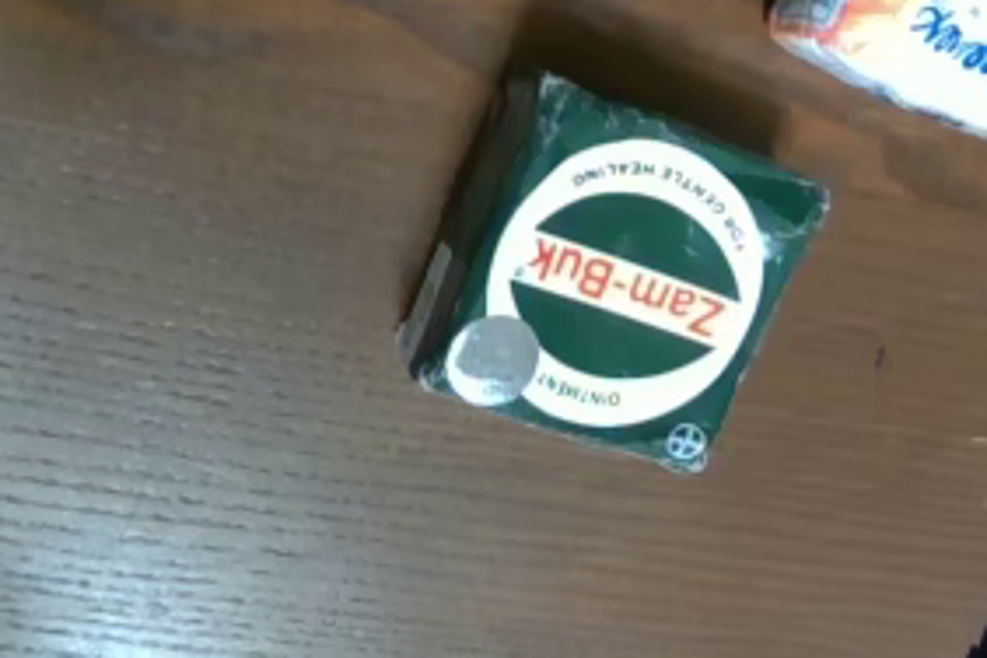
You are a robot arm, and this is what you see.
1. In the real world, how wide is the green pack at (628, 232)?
Approximately 0.064 m
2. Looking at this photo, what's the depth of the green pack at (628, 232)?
Approximately 0.206 m
